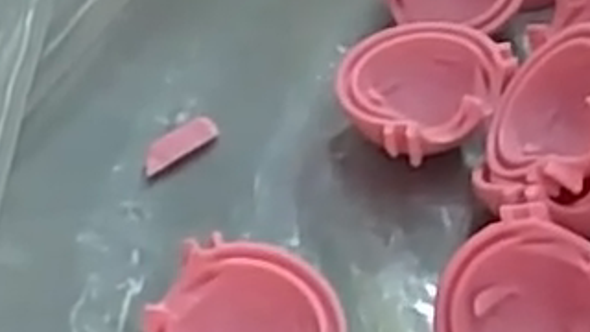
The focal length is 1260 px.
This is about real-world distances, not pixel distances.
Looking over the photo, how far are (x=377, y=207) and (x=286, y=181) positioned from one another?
1.7 cm

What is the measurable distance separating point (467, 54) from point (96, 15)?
7.2cm

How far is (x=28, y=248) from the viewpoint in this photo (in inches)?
8.68

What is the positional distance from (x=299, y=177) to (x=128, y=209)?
3.1 centimetres

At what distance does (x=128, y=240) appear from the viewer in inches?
8.70

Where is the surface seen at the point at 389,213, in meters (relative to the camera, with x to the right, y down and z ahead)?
(0.017, 0.008, 0.224)

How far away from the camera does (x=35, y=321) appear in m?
0.21

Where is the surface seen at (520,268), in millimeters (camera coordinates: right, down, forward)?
(35, 16, 197)

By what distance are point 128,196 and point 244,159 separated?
22 mm

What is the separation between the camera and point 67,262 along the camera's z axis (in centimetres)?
21.9

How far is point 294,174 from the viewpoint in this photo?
231mm

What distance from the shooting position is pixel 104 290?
0.21 metres

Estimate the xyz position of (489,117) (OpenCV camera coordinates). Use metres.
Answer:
(0.034, -0.009, 0.220)

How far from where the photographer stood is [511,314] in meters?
0.20

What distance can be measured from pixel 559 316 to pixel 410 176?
4.2 cm

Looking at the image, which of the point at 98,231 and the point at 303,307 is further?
the point at 98,231

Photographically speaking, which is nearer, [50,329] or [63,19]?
[50,329]

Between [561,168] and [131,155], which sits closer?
[561,168]

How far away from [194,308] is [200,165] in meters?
0.04

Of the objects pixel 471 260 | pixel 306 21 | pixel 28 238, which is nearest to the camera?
pixel 471 260

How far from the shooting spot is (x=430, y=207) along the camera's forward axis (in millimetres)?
223

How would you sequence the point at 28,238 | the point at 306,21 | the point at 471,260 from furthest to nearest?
1. the point at 306,21
2. the point at 28,238
3. the point at 471,260

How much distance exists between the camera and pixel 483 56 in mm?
229
